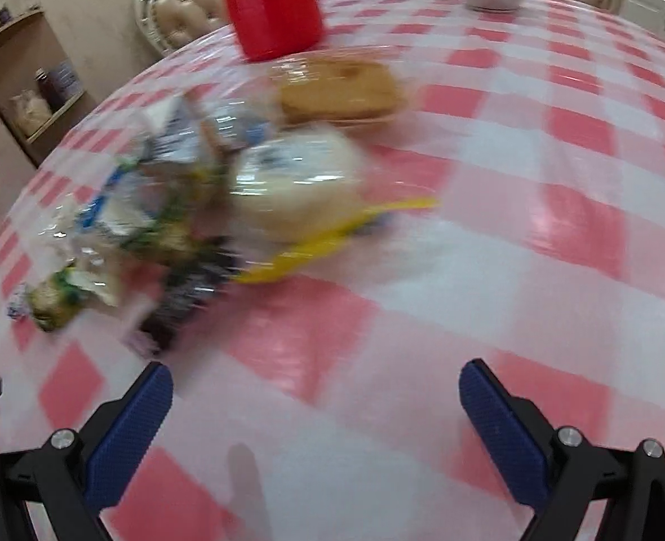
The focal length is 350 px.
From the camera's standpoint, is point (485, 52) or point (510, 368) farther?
point (485, 52)

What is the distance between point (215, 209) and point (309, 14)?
0.346 metres

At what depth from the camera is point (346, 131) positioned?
248 mm

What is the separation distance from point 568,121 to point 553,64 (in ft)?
0.450

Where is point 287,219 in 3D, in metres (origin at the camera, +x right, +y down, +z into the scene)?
(-0.021, -0.024, 0.161)

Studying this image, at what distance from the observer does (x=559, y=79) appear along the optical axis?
248 mm

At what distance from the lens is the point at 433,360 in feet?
0.438

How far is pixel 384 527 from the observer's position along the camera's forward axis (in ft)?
0.322

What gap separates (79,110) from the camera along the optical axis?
2.841ft

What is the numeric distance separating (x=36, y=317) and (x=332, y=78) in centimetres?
26.8

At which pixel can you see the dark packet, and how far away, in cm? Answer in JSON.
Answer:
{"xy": [183, 299], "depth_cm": 15.3}

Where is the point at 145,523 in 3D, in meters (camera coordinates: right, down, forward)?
(-0.083, 0.116, 0.109)

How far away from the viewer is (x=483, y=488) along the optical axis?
0.322 ft

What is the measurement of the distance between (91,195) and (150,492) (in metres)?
0.324

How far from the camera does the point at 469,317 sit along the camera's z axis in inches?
5.55

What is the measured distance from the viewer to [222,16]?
103.4 cm

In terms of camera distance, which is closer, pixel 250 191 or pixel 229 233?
pixel 250 191

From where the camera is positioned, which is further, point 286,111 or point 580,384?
point 286,111
